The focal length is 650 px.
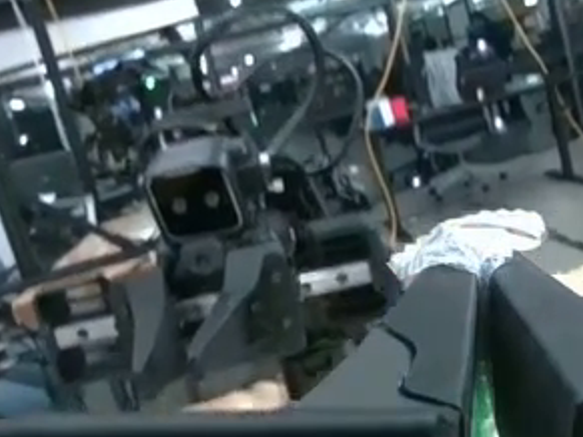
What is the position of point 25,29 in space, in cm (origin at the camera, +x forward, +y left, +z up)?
(460.8, 171.3, 125.6)

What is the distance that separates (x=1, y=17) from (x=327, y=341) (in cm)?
473.8

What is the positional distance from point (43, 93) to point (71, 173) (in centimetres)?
130.2

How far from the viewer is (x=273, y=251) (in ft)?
1.108

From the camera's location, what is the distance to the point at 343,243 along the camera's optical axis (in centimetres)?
35.4

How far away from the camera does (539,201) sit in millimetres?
3864

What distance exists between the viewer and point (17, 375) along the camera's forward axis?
1614 mm

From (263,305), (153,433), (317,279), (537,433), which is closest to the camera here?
(153,433)

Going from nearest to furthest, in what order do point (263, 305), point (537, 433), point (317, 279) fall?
point (537, 433), point (263, 305), point (317, 279)

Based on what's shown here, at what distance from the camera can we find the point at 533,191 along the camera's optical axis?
4.109 metres

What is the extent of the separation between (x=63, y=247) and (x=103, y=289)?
157.6cm

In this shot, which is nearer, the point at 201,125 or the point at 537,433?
the point at 537,433

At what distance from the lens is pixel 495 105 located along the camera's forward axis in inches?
163.90

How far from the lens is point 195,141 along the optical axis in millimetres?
364

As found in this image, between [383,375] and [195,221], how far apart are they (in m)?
0.310

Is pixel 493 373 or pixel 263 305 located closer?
pixel 493 373

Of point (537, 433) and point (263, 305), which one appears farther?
point (263, 305)

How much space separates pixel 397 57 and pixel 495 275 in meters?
4.543

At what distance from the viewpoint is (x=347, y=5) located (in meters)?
4.607

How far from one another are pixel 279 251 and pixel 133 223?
1.605m

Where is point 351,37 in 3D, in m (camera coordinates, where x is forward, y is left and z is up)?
(4.633, -0.438, 1.308)

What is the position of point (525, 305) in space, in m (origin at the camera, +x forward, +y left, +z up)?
(0.080, -0.030, -0.011)

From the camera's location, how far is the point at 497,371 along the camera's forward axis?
9.3 cm
